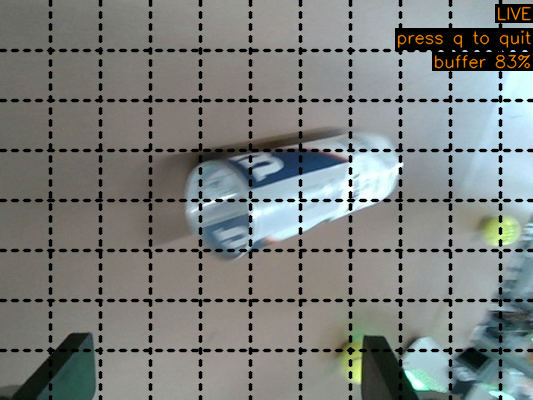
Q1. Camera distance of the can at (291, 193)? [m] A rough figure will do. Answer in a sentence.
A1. The distance between the lens and the can at (291, 193) is 0.34 m.

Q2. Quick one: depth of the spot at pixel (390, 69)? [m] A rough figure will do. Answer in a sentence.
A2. Measured from the camera, the spot at pixel (390, 69) is 0.50 m away.

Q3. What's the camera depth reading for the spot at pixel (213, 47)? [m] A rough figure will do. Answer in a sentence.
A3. Judging by eye, the spot at pixel (213, 47) is 0.32 m from the camera.

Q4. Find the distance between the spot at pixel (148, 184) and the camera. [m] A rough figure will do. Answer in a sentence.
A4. From where the picture was taken, the spot at pixel (148, 184) is about 0.33 m away.

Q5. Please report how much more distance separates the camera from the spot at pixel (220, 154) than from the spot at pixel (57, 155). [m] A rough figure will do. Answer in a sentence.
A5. The distance from the camera to the spot at pixel (220, 154) exceeds that to the spot at pixel (57, 155) by 0.10 m.

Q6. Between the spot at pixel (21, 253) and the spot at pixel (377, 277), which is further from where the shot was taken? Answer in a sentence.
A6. Comparing the spot at pixel (377, 277) with the spot at pixel (21, 253), the object at greater depth is the spot at pixel (377, 277).

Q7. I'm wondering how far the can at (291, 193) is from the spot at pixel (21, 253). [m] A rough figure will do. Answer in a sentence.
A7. The spot at pixel (21, 253) and the can at (291, 193) sit about 0.19 m from each other.

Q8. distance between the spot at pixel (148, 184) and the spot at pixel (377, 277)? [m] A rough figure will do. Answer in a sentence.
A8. The spot at pixel (148, 184) and the spot at pixel (377, 277) are 0.49 m apart.

